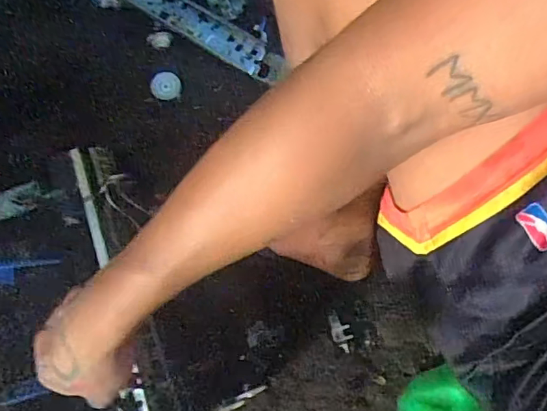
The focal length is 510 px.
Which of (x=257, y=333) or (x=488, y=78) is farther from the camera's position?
(x=257, y=333)

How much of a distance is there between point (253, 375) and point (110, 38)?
565mm

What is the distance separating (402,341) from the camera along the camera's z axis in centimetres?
65.4

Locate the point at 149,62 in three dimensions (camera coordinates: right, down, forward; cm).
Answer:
(-20.1, -23.1, 82.7)

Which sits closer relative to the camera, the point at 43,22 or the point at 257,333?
the point at 257,333

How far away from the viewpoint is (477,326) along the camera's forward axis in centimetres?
38.4

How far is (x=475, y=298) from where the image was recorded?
0.372 m

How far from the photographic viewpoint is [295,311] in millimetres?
670

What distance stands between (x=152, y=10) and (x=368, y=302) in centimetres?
57.8

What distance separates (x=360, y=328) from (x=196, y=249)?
0.430 meters

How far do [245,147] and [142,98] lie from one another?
0.628 metres

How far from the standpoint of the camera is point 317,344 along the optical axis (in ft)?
2.167

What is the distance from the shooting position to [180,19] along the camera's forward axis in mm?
838

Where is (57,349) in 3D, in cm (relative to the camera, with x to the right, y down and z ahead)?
(-15.3, 10.2, 36.0)

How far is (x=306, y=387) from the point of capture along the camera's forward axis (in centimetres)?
64.1

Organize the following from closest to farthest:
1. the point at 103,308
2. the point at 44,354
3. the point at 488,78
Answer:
the point at 488,78, the point at 103,308, the point at 44,354

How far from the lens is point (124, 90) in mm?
833

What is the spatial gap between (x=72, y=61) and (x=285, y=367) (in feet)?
1.871

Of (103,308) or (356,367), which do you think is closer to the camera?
(103,308)

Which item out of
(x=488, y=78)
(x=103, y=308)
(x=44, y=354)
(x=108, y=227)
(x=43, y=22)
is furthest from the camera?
(x=43, y=22)

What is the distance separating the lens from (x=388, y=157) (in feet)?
0.857

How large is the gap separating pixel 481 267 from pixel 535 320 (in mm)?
50

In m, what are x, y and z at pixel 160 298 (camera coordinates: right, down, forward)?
(-0.069, 0.057, 0.311)
